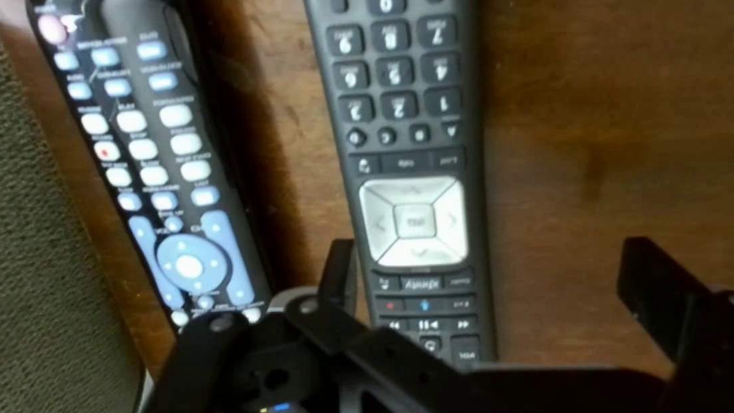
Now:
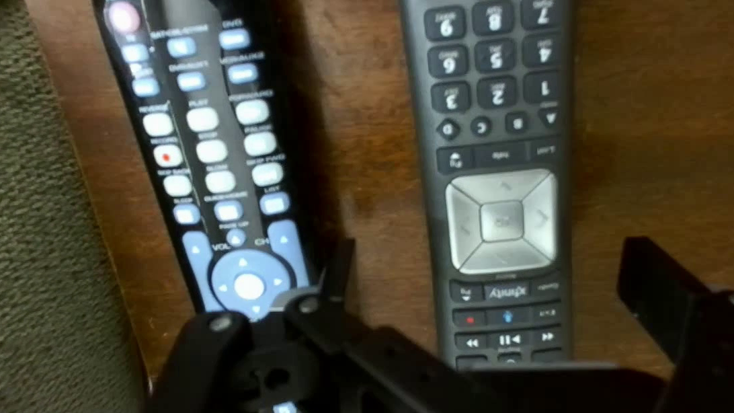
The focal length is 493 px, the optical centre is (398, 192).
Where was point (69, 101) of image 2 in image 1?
[31, 92]
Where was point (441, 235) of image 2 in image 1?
[360, 229]
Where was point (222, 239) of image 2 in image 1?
[162, 225]
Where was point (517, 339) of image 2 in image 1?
[435, 324]
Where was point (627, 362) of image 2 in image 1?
[557, 346]
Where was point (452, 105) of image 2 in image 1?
[356, 116]
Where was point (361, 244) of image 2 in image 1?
[304, 227]
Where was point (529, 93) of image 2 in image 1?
[430, 107]
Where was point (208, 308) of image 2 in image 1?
[158, 282]
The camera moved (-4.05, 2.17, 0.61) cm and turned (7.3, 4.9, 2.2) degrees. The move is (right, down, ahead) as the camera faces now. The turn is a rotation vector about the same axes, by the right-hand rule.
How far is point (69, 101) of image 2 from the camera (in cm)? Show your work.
Same point in image 1: (31, 92)
Lens distortion: small
With the camera's turn undone = (31, 92) rotated by (-7.3, -4.9, -2.2) degrees = (-35, 167)
Shift in x = -35 - 69 = -104 px
Pixels from centre = -35 - 398 = -433 px
Depth = (focal length × move right - pixels from centre × move ahead) / shift = (493 × (-4.05) - (-433) × 0.61) / (-104) = (-1996.65 - (-264.13)) / (-104) = -1732.52 / (-104) = 16.7 cm
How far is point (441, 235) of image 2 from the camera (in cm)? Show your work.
Same point in image 1: (360, 229)
Lens distortion: small
With the camera's turn undone = (360, 229) rotated by (-7.3, -4.9, -2.2) degrees = (319, 296)
Shift in x = 319 - 441 = -122 px
Pixels from centre = 319 - 398 = -79 px
Depth = (focal length × move right - pixels from centre × move ahead) / shift = (493 × (-4.05) - (-79) × 0.61) / (-122) = (-1996.65 - (-48.19)) / (-122) = -1948.46 / (-122) = 16.0 cm
